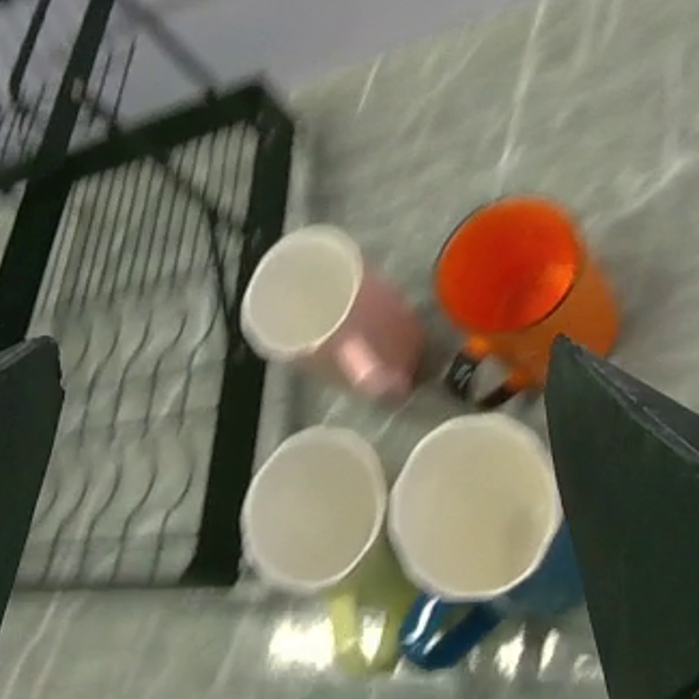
If you listed the objects in the order a Hebrew reader scans a line, which comes last, the pale yellow cup located at (x=315, y=510) or the orange cup located at (x=519, y=280)?
(A) the orange cup (B) the pale yellow cup
B
Picture this frame reflected across its vertical center line. On which side of the orange cup located at (x=519, y=280), right or left, does the pale yellow cup located at (x=315, y=510) land?
(A) left (B) right
B
